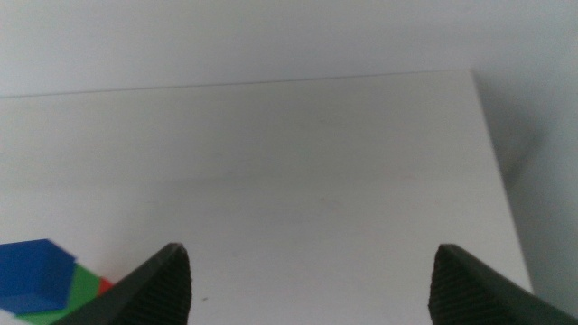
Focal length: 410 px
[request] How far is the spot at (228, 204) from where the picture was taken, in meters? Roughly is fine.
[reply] Its depth is about 0.55 m.
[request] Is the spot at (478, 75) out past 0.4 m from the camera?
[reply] Yes
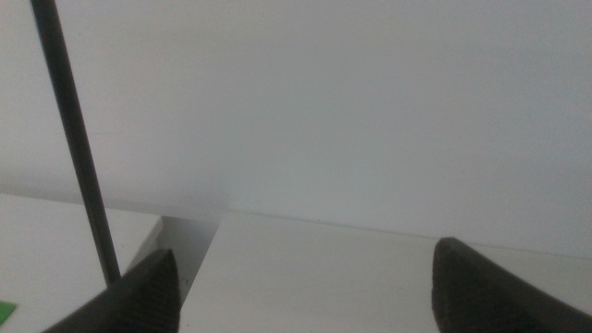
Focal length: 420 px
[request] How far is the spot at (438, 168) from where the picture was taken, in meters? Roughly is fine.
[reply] Its depth is about 0.64 m.
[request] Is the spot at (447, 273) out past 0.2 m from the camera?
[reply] No
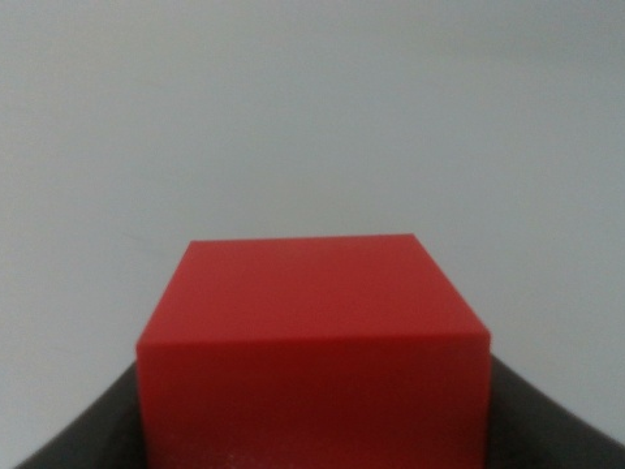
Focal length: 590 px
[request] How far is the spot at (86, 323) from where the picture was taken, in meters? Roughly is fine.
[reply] Its depth is about 0.24 m.
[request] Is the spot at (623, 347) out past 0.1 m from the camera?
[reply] Yes
